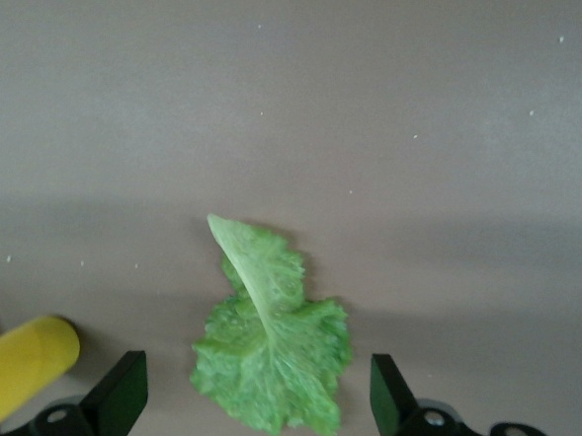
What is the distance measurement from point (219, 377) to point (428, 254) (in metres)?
0.17

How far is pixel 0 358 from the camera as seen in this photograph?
23.9 centimetres

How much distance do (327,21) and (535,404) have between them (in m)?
0.30

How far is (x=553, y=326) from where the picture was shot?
25.8 centimetres

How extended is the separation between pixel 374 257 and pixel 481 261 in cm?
7.2

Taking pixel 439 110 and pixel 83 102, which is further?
pixel 83 102

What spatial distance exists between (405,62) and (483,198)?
10.2 cm

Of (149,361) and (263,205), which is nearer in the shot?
(263,205)

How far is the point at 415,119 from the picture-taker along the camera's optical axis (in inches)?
9.82

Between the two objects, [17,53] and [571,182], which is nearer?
[571,182]

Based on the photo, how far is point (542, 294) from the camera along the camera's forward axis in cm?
25.6

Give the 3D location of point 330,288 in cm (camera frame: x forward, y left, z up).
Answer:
(27.0, -2.8, -5.0)

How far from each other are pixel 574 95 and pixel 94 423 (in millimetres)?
301

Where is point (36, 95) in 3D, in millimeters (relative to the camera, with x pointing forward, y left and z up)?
(273, 184, 89)

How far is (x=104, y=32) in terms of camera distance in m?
0.26

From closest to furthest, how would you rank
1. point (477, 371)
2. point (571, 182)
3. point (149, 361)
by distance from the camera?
1. point (571, 182)
2. point (477, 371)
3. point (149, 361)

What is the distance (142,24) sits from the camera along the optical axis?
259mm

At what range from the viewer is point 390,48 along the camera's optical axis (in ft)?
0.81

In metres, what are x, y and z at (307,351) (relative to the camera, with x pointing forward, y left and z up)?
(0.262, -0.012, -0.092)

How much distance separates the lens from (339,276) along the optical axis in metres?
0.27

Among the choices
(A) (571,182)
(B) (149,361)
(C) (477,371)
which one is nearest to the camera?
(A) (571,182)

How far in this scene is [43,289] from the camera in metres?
0.29

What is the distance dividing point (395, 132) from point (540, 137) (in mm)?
91
